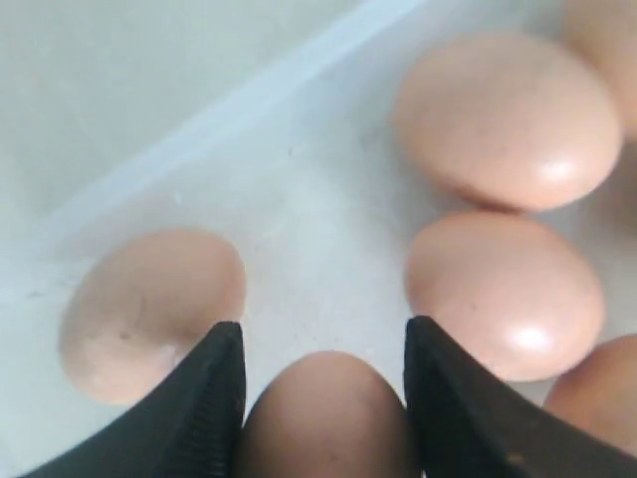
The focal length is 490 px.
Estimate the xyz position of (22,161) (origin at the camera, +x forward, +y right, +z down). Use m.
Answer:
(0.174, -0.103, -0.020)

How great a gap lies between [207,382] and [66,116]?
0.129 metres

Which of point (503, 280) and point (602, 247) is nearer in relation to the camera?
point (503, 280)

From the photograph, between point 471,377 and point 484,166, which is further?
point 484,166

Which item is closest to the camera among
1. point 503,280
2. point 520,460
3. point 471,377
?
point 520,460

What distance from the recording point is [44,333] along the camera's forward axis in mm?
176

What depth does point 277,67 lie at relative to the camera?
0.166 metres

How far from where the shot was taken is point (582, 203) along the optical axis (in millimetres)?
162

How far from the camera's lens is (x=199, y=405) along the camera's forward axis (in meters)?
0.077

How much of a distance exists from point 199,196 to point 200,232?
0.110ft

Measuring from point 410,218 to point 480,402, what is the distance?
97 millimetres

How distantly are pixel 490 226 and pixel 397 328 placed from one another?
2.16 inches

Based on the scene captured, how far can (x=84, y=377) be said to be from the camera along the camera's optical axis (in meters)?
0.130

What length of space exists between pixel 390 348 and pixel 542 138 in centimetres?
8.6

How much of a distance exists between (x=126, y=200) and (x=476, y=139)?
118 mm

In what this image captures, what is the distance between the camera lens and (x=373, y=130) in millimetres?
165

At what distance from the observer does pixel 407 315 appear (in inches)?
6.58

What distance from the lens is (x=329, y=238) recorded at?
0.168 metres

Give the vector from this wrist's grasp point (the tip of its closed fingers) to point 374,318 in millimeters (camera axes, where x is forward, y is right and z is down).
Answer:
(48, 18, 0)

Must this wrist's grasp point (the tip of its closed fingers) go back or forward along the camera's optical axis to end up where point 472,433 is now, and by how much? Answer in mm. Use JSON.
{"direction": "back", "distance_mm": 52}

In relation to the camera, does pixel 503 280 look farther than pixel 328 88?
No

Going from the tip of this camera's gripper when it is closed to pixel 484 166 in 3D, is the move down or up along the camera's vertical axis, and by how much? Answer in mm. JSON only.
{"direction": "up", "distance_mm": 47}

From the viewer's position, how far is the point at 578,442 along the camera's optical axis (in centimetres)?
6.3

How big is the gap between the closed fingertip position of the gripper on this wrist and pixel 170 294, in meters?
0.042

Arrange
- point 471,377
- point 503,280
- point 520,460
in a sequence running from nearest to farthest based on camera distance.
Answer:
point 520,460
point 471,377
point 503,280

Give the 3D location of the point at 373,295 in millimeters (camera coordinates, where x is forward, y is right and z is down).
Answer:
(167, 19, 26)

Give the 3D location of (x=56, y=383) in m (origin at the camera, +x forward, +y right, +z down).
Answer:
(0.176, -0.093, 0.058)
